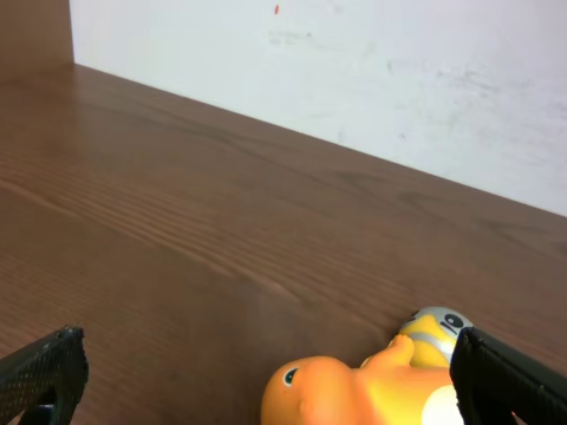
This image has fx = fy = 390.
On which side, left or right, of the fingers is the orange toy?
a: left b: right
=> b
